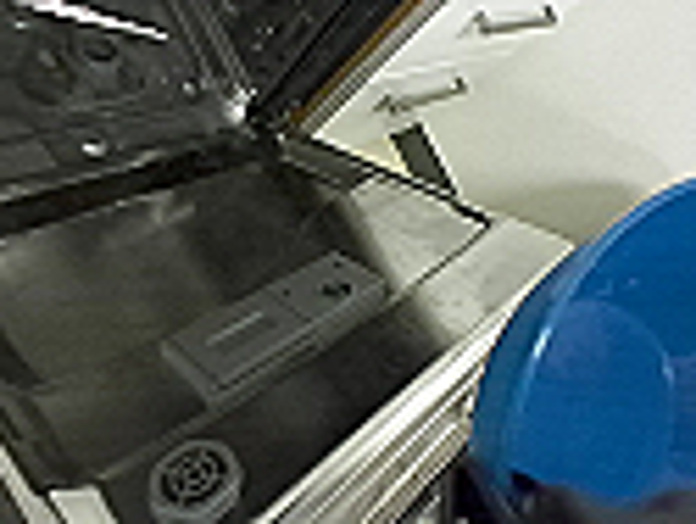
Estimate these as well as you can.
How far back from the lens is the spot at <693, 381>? 8.1 in
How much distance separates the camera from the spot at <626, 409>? 7.8 in
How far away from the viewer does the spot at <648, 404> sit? 8.0 in
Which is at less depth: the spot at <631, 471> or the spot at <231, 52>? the spot at <631, 471>
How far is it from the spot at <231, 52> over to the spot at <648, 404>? 27.2 in
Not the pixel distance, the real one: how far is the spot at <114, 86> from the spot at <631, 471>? 26.5 in
